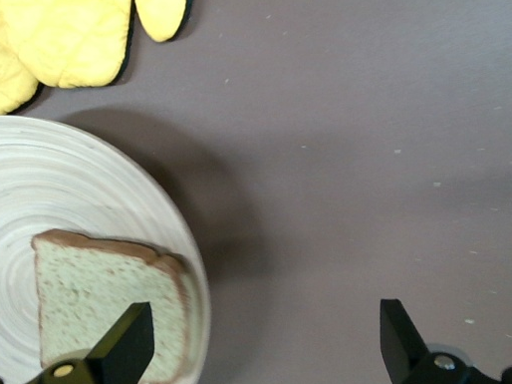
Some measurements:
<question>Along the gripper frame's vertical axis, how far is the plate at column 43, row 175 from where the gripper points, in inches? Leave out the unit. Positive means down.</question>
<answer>-1.5</answer>
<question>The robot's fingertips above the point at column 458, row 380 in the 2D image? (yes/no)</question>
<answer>yes</answer>
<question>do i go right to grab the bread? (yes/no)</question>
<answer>no</answer>
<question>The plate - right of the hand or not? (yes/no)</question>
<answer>no</answer>
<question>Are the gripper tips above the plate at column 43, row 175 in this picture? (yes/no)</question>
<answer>no</answer>
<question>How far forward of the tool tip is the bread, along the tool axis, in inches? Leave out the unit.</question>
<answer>4.4</answer>
